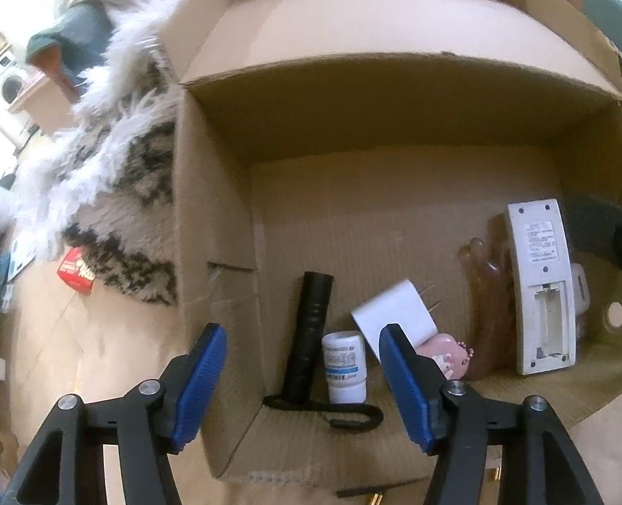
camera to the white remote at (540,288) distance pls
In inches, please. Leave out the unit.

6

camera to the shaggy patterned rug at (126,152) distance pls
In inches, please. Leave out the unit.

7

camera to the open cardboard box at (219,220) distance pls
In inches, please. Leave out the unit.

6

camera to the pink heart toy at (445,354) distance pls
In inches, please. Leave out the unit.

7

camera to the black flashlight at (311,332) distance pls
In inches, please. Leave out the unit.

7

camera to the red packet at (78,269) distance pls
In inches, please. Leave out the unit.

27

